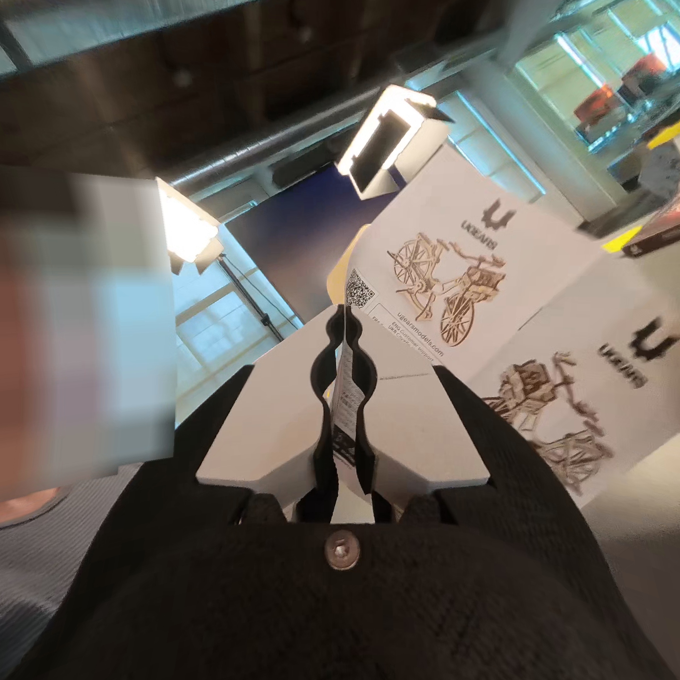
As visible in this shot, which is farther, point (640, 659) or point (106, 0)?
point (106, 0)

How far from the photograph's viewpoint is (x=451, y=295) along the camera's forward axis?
0.487 ft

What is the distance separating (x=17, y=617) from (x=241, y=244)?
1.78 metres

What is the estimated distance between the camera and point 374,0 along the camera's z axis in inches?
109.75

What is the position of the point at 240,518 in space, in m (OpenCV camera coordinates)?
(-0.019, 0.034, 0.060)

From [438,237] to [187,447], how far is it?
13.6 cm

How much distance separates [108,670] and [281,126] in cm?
355.9

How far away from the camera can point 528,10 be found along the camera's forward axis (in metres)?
3.67

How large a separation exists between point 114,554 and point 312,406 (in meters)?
0.05

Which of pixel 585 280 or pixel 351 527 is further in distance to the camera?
pixel 585 280

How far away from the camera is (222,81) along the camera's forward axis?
2521mm

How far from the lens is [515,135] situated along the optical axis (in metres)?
4.52

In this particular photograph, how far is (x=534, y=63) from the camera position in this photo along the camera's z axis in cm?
447.0

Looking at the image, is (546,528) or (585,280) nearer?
(546,528)

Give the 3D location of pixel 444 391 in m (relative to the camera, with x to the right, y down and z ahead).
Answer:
(0.029, 0.014, 0.086)

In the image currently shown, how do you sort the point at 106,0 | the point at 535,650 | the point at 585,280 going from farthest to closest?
the point at 106,0 > the point at 585,280 > the point at 535,650

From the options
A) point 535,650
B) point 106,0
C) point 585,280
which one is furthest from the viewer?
point 106,0

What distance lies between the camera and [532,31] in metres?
3.76

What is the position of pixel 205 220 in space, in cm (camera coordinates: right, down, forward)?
(-50.9, -45.7, 118.2)

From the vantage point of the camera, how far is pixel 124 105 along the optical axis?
2.22 metres

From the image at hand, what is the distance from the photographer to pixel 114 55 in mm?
1950

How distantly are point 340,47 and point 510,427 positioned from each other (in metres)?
4.08

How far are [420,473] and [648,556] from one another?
0.14 metres
